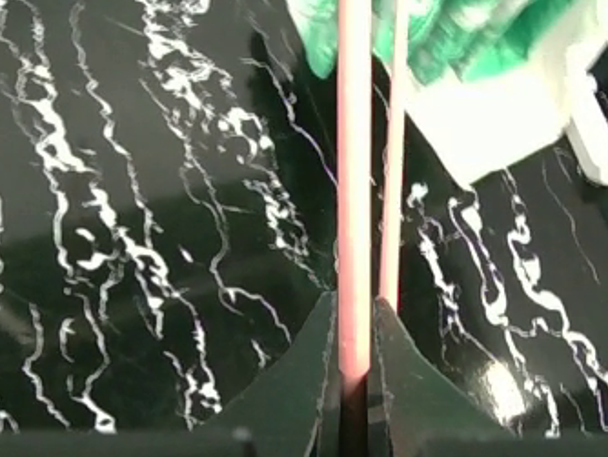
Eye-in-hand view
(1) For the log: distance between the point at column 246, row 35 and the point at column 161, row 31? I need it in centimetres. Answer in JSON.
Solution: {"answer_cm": 6.7}
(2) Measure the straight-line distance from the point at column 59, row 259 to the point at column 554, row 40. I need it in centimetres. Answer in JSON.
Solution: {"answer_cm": 36.6}
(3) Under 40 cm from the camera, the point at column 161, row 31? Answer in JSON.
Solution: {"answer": false}
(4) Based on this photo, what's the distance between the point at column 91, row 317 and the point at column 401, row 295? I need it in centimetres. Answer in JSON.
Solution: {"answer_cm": 21.5}
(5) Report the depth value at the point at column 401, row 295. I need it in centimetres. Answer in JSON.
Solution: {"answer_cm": 52.3}
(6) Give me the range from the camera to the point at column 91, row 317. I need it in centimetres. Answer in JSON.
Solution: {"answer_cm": 48.3}
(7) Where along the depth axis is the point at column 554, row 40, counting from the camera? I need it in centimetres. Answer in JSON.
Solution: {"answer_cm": 46.7}
